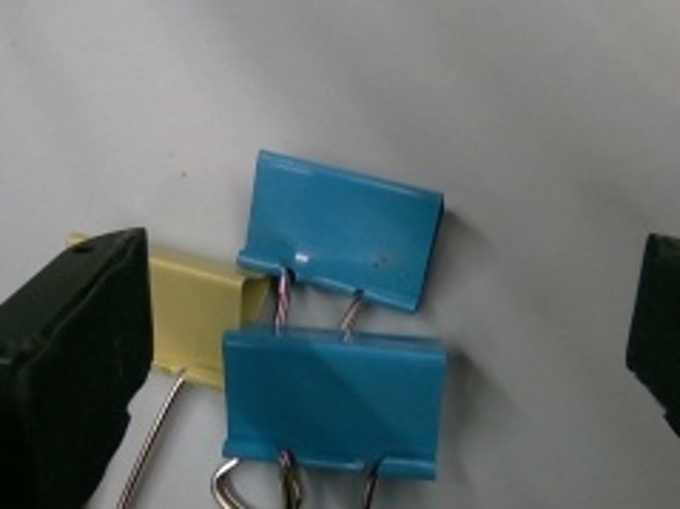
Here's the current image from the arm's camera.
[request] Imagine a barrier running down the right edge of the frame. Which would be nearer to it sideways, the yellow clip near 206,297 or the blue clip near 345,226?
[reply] the blue clip
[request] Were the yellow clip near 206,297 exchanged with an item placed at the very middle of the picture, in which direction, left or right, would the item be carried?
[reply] left
